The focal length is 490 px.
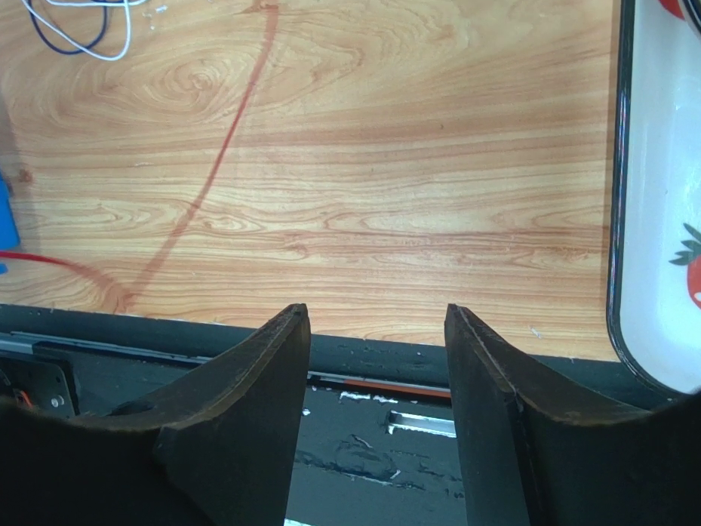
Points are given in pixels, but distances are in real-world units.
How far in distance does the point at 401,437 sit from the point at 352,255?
0.12 m

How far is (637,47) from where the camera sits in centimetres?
19.5

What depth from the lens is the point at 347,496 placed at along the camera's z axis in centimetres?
34.3

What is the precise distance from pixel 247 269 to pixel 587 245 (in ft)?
0.70

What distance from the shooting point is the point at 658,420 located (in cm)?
3.9

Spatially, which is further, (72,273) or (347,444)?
(72,273)

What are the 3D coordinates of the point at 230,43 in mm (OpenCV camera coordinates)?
(-71, -131, 294)

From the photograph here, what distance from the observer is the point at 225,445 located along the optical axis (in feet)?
0.24

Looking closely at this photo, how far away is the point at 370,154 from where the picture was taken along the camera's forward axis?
0.27 m

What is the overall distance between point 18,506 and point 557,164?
0.24 metres

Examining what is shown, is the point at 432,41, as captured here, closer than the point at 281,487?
No

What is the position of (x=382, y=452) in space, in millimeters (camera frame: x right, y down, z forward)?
(22, 126, 323)

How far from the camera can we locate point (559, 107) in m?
0.23

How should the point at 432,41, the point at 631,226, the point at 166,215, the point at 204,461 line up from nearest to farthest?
the point at 204,461, the point at 631,226, the point at 432,41, the point at 166,215

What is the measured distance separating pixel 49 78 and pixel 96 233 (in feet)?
0.39

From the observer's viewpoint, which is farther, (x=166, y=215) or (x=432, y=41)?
(x=166, y=215)

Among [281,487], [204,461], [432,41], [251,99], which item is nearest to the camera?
[204,461]

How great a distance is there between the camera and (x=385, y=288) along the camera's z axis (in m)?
0.29

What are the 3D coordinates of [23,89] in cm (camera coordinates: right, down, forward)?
(-24.9, -13.3, 38.2)

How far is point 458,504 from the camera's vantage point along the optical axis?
0.999ft

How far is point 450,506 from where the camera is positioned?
1.010ft

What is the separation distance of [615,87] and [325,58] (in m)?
0.15

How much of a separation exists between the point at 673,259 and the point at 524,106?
10.0 centimetres
